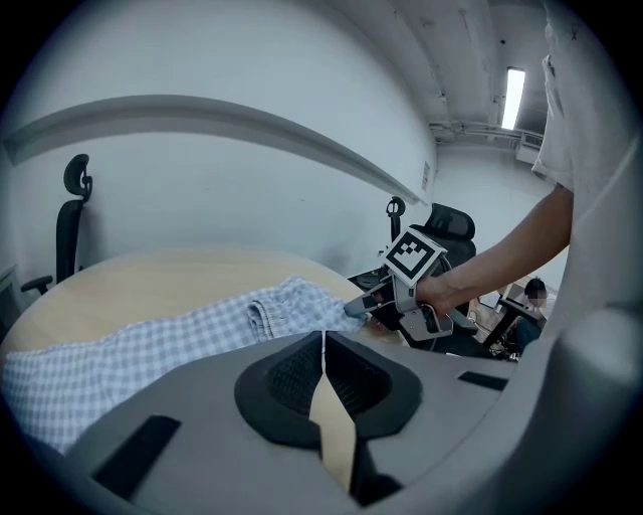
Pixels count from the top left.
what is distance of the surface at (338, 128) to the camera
Somewhere near 0.997m.
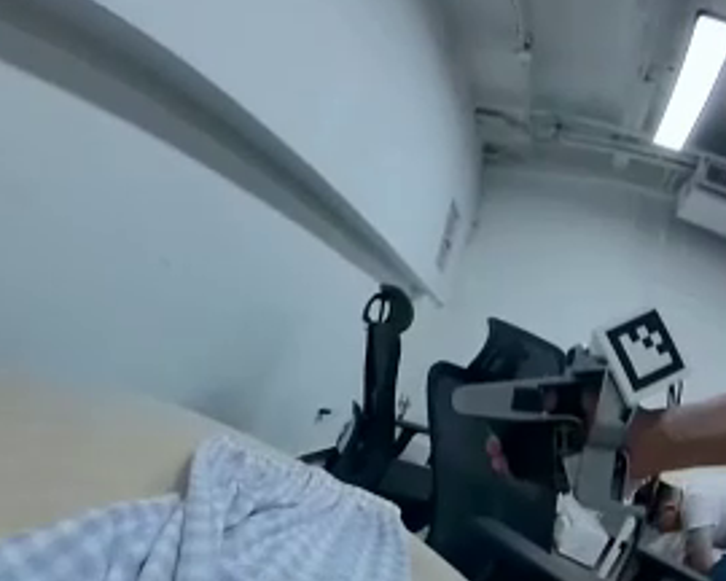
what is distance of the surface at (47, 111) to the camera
Somewhere near 0.748m.
